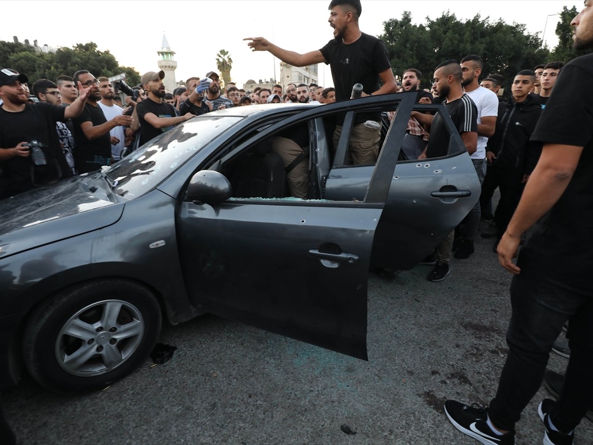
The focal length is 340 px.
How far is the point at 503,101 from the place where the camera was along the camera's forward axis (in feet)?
16.8

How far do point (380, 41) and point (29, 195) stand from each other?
3.14m

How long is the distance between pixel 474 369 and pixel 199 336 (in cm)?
182

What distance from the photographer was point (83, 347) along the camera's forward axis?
73.3 inches

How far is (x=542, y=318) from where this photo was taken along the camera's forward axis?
1.42 m

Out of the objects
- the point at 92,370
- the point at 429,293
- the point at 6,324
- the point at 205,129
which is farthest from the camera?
the point at 429,293

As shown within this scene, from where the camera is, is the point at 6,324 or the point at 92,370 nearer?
the point at 6,324

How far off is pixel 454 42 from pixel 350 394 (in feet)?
102

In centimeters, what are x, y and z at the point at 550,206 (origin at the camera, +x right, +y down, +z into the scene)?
(94, -6, 129)

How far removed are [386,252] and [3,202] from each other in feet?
9.09

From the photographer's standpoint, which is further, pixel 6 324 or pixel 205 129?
pixel 205 129

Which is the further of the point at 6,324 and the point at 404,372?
the point at 404,372

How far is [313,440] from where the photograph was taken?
1673 mm

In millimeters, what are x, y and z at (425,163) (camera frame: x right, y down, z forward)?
(974, -441, 2608)

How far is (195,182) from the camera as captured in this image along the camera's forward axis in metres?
1.85

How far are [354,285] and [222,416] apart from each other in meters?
0.98

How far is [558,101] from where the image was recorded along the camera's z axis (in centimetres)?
121

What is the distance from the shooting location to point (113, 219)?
185 centimetres

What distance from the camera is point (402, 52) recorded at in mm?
28242

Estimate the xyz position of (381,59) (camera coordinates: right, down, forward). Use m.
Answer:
(0.77, -1.47, 3.13)

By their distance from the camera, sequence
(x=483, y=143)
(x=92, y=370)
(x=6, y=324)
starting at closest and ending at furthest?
(x=6, y=324)
(x=92, y=370)
(x=483, y=143)

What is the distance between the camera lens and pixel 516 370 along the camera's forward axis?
4.95 feet

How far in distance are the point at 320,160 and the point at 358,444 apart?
1.79m
